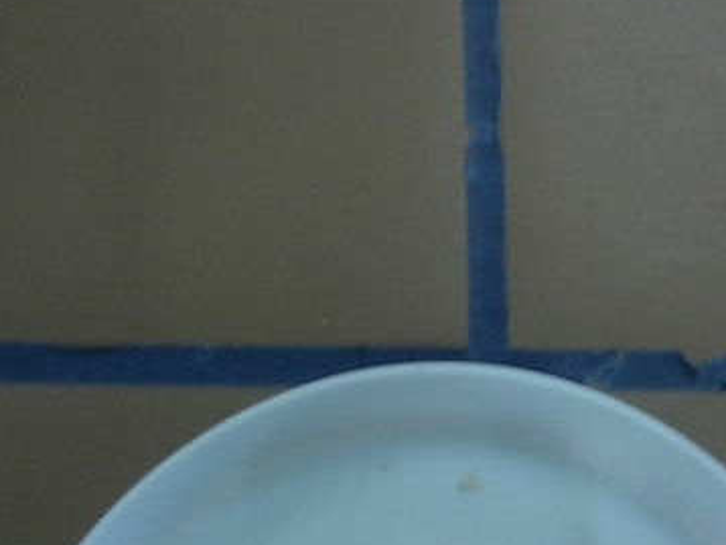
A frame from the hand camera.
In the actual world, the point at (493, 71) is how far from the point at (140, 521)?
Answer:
13.9 centimeters.
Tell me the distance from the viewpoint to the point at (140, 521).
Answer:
20.1 centimeters.
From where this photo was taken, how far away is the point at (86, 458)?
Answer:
22.2 centimeters.
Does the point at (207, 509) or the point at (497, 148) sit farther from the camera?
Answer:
The point at (497, 148).
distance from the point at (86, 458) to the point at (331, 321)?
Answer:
6.5 centimeters.
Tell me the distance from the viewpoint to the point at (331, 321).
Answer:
22.8 centimeters.
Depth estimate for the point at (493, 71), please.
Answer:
24.3 centimeters.
